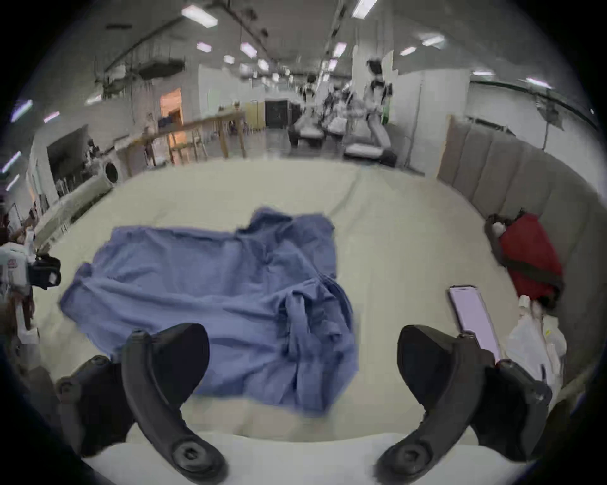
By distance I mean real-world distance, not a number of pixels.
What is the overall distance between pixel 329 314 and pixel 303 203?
31.1 centimetres

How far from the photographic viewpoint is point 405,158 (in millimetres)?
2619

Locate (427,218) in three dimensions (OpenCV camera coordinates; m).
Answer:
(0.340, -0.066, 0.415)

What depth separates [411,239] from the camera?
34.3 cm

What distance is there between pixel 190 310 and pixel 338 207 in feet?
1.25

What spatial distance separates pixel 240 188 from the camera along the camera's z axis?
1.716 feet

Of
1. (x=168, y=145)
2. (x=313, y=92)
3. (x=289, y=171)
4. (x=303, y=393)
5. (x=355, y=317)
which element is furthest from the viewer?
(x=313, y=92)

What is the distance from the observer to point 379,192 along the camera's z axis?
528 mm

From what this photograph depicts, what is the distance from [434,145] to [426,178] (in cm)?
200.9

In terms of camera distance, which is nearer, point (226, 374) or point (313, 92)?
point (226, 374)

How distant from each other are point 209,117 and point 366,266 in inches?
70.95

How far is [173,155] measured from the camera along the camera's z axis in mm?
2374

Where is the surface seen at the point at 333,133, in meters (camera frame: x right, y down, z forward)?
(0.740, -2.720, 3.891)

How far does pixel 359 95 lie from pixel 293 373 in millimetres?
2341

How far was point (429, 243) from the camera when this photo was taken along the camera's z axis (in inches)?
13.15

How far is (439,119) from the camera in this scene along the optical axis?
160.5 centimetres

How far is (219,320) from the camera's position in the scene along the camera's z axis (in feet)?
0.62

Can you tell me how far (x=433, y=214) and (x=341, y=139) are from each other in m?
4.46

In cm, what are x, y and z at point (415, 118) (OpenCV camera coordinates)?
(183.5, -203.8, 209.4)

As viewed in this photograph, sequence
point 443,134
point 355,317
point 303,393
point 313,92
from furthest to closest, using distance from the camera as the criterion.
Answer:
point 313,92, point 443,134, point 355,317, point 303,393

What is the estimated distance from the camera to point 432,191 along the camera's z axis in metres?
0.59

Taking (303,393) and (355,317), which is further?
(355,317)

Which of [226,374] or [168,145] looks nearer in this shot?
[226,374]
